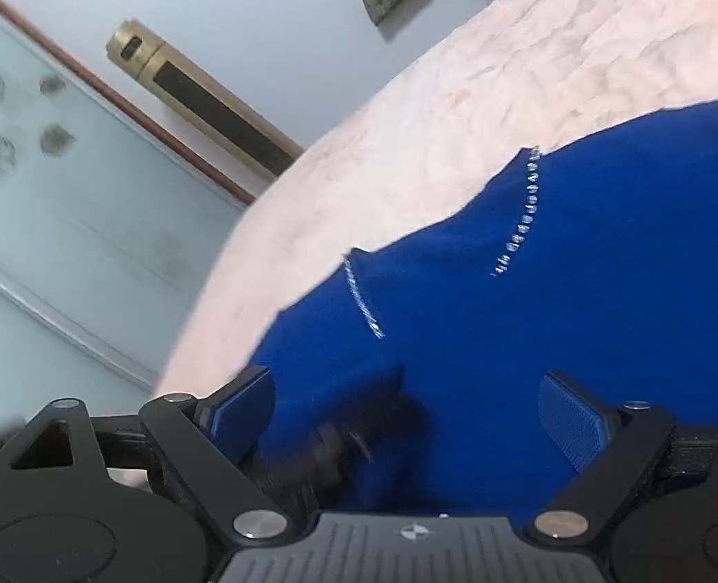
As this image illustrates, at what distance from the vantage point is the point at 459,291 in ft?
0.990

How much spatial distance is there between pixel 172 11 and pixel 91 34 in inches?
12.23

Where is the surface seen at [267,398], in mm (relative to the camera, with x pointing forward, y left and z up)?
(127, 23, -27)

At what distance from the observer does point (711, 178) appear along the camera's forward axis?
0.609 feet

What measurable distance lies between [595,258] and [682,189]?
0.055m

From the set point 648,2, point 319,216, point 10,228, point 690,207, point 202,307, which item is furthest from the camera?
point 10,228

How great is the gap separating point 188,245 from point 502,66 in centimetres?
125.1

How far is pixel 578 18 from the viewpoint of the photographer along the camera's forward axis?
1.181ft

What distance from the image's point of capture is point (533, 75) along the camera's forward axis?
37.2cm

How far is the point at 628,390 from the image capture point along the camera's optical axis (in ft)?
0.584

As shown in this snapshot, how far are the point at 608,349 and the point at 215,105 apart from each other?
1290 millimetres

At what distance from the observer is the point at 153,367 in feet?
3.956

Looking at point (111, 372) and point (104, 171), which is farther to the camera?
point (104, 171)

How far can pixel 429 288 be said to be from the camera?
329 mm

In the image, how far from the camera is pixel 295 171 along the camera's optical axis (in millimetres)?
812

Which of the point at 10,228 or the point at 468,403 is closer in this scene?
the point at 468,403

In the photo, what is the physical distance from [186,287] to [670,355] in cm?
139.2

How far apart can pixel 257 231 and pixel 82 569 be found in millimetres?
761

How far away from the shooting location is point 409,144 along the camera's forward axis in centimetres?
49.5

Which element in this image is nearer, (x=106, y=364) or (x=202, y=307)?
(x=202, y=307)

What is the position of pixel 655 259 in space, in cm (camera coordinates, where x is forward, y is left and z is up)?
(19.5, -12.8, 1.2)

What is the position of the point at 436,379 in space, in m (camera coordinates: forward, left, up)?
(0.278, -0.042, -0.048)

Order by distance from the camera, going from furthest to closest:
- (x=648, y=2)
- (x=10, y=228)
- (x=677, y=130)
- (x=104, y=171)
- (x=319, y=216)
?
(x=104, y=171) → (x=10, y=228) → (x=319, y=216) → (x=648, y=2) → (x=677, y=130)
